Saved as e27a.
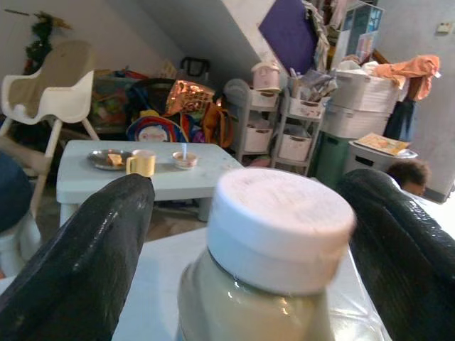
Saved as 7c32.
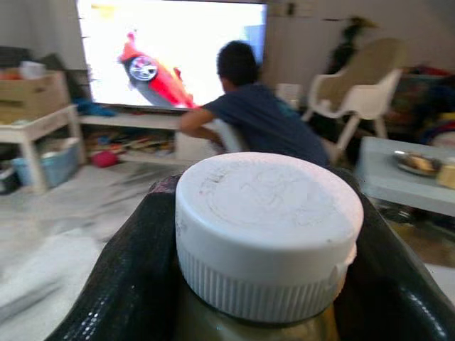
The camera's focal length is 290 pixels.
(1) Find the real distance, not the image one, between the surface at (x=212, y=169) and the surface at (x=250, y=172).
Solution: 0.9 centimeters
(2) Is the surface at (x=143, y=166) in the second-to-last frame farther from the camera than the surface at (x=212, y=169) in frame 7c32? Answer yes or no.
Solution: yes
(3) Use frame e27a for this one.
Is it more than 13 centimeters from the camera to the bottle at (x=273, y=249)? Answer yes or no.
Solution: no
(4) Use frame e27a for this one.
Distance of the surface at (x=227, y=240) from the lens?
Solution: 7.0 centimeters
